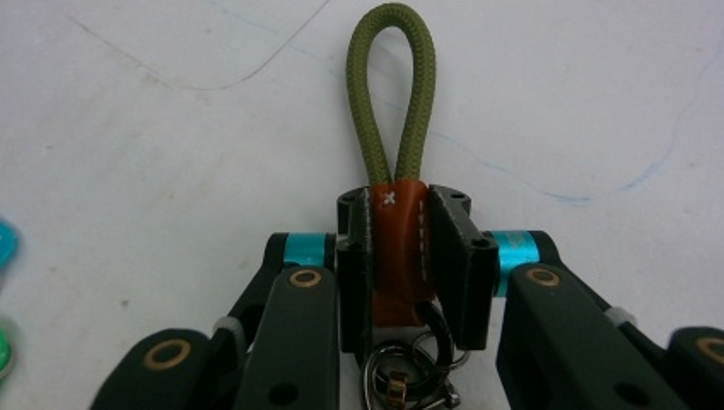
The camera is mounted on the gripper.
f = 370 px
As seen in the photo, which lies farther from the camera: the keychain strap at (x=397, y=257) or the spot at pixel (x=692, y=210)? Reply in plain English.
My answer is the spot at pixel (x=692, y=210).
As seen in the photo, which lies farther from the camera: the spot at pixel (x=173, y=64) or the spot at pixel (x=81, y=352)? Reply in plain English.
My answer is the spot at pixel (x=173, y=64).
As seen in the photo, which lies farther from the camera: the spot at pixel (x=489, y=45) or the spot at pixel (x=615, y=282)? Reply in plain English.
My answer is the spot at pixel (x=489, y=45).
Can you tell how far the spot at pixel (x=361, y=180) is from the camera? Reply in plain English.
Looks like 12.0 cm.
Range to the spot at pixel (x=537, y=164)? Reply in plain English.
I'd estimate 12.1 cm.
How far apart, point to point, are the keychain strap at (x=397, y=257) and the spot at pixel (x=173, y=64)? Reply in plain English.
About 11.3 cm apart.
